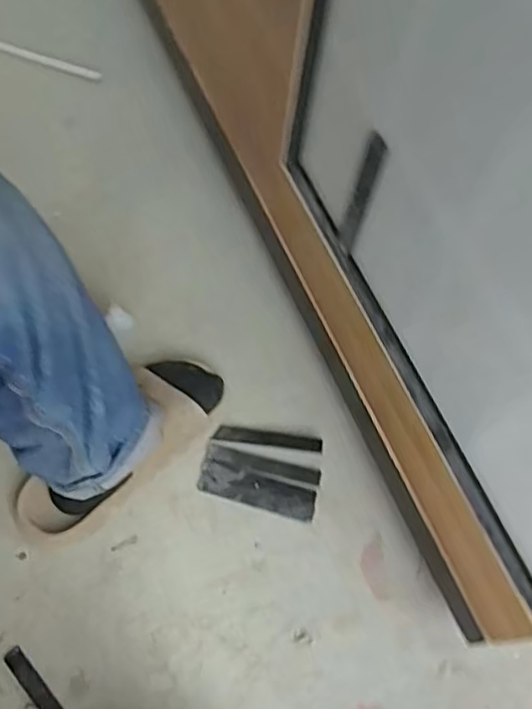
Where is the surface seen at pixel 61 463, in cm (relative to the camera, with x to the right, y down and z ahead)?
(-19.9, 10.7, 60.6)

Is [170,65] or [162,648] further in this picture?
[170,65]

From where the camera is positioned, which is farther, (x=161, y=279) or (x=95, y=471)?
(x=161, y=279)

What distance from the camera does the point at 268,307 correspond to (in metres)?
0.905

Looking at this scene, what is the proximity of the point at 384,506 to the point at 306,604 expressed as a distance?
0.157 metres

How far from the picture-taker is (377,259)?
26.49 inches

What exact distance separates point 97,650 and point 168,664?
8.0cm

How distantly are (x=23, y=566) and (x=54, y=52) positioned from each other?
32.46 inches

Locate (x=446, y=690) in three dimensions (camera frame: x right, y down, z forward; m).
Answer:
(0.196, 0.366, 0.691)

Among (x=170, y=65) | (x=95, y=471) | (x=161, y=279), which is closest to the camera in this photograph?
(x=95, y=471)

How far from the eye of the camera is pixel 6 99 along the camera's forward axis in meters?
1.048

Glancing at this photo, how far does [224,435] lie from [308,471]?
0.114 meters

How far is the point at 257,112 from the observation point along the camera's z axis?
864 mm

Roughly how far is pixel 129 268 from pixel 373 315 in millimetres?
403

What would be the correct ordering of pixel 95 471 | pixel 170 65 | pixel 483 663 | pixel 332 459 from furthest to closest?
pixel 170 65, pixel 332 459, pixel 483 663, pixel 95 471

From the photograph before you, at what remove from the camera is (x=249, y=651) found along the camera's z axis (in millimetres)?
694

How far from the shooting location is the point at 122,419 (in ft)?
2.008

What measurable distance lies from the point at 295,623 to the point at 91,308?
44.9cm

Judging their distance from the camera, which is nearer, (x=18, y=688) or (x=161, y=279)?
(x=18, y=688)

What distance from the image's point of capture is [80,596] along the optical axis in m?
0.708

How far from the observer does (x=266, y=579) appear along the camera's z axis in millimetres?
742

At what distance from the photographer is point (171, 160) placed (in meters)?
0.973

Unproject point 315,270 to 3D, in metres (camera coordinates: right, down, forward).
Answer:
(0.062, -0.107, 0.840)
